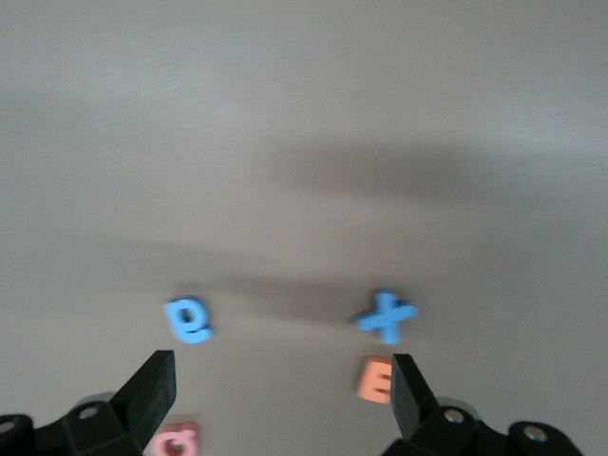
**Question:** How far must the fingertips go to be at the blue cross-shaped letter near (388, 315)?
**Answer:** roughly 10.4 cm

